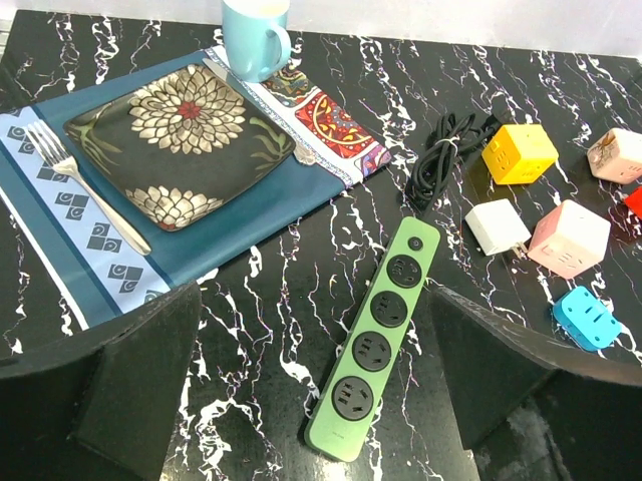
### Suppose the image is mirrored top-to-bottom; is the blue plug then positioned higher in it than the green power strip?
No.

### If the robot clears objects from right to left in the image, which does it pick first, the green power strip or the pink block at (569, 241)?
The pink block.

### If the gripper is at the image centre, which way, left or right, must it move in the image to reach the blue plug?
Right.

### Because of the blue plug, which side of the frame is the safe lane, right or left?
Left.

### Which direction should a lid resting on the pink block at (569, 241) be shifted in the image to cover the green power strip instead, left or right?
Left.

